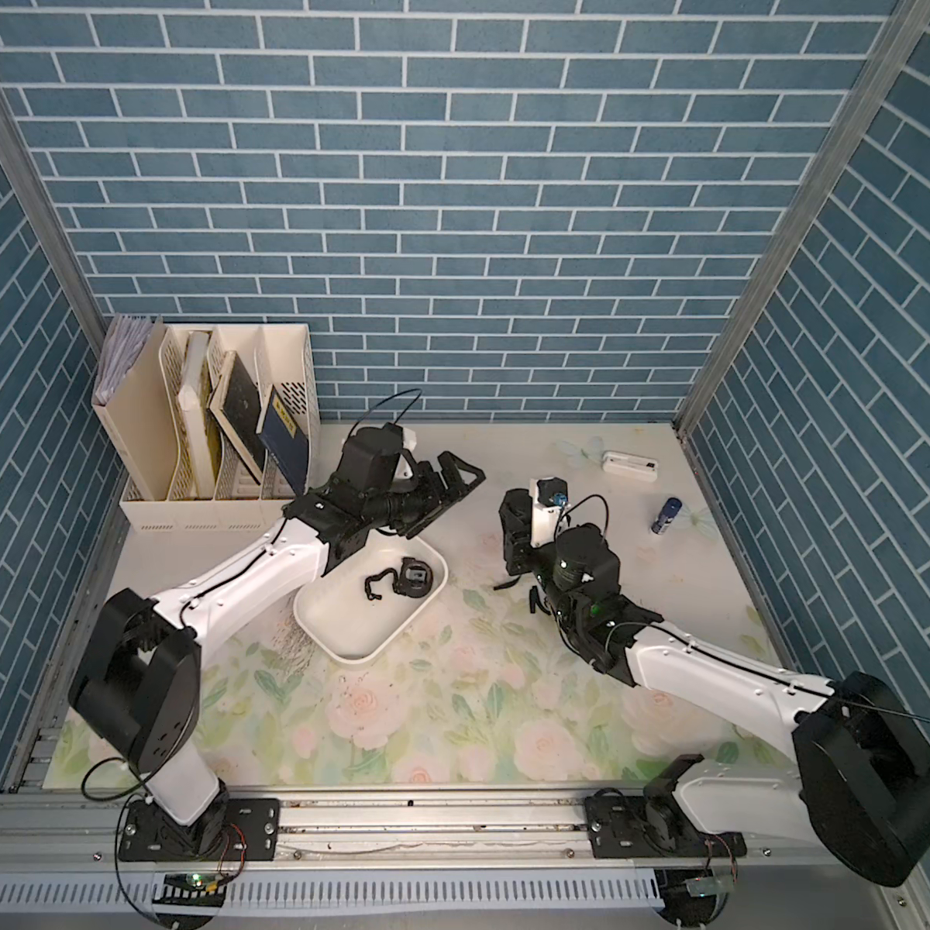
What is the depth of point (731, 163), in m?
0.863
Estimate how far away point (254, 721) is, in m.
0.847
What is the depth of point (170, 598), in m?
0.484
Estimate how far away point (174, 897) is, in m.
0.733
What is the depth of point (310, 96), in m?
0.791
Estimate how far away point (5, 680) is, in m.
0.834
